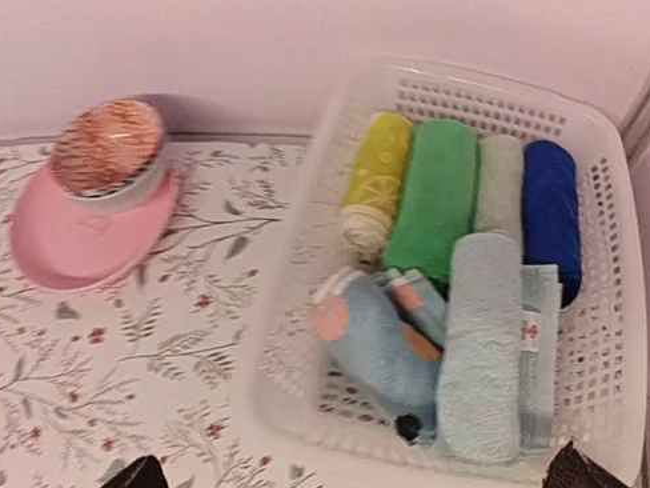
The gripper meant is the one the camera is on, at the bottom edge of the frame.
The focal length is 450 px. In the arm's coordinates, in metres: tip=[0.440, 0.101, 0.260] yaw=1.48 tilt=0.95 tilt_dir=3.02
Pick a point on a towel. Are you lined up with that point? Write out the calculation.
Towel: at (477, 387)
Spot straight below the gripper: (346, 482)
Error right in the image: about 0.082 m
Error up in the image: about 0.054 m
Image right, in the arm's axes = (cos(yaw), sin(yaw)) = (cos(1.48), sin(1.48)) = (0.091, 0.996)
Image up, in the arm's axes = (-sin(yaw), cos(yaw)) = (-0.996, 0.091)
Move = error right * image right + error up * image up = 0.082 * (0.091, 0.996) + 0.054 * (-0.996, 0.091) = (-0.046, 0.087) m
Goal = tip + move = (0.440, 0.101) + (-0.046, 0.087) = (0.394, 0.188) m
Length of the move = sqrt((-0.046)^2 + 0.087^2) = 0.098 m
Lined up (within 0.02 m)? 0.098 >= 0.02, so no
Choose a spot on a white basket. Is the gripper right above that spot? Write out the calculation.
White basket: at (291, 394)
Spot straight below the gripper: (346, 482)
Error right in the image: about -0.037 m
Error up in the image: about 0.060 m
Image right, in the arm's axes = (cos(yaw), sin(yaw)) = (cos(1.48), sin(1.48)) = (0.091, 0.996)
Image up, in the arm's axes = (-sin(yaw), cos(yaw)) = (-0.996, 0.091)
Move = error right * image right + error up * image up = -0.037 * (0.091, 0.996) + 0.060 * (-0.996, 0.091) = (-0.063, -0.031) m
Goal = tip + move = (0.440, 0.101) + (-0.063, -0.031) = (0.377, 0.070) m
Length of the move = sqrt((-0.063)^2 + (-0.031)^2) = 0.070 m
Lined up (within 0.02 m)? 0.070 >= 0.02, so no
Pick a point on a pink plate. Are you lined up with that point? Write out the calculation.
Pink plate: at (69, 248)
Spot straight below the gripper: (346, 482)
Error right in the image: about -0.277 m
Error up in the image: about 0.201 m
Image right, in the arm's axes = (cos(yaw), sin(yaw)) = (cos(1.48), sin(1.48)) = (0.091, 0.996)
Image up, in the arm's axes = (-sin(yaw), cos(yaw)) = (-0.996, 0.091)
Move = error right * image right + error up * image up = -0.277 * (0.091, 0.996) + 0.201 * (-0.996, 0.091) = (-0.225, -0.258) m
Goal = tip + move = (0.440, 0.101) + (-0.225, -0.258) = (0.215, -0.157) m
Length of the move = sqrt((-0.225)^2 + (-0.258)^2) = 0.342 m
Lined up (within 0.02 m)? 0.342 >= 0.02, so no
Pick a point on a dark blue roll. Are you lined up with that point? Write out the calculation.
Dark blue roll: at (552, 207)
Spot straight below the gripper: (346, 482)
Error right in the image: about 0.175 m
Error up in the image: about 0.203 m
Image right, in the arm's axes = (cos(yaw), sin(yaw)) = (cos(1.48), sin(1.48)) = (0.091, 0.996)
Image up, in the arm's axes = (-sin(yaw), cos(yaw)) = (-0.996, 0.091)
Move = error right * image right + error up * image up = 0.175 * (0.091, 0.996) + 0.203 * (-0.996, 0.091) = (-0.186, 0.193) m
Goal = tip + move = (0.440, 0.101) + (-0.186, 0.193) = (0.254, 0.294) m
Length of the move = sqrt((-0.186)^2 + 0.193^2) = 0.268 m
Lined up (within 0.02 m)? 0.268 >= 0.02, so no
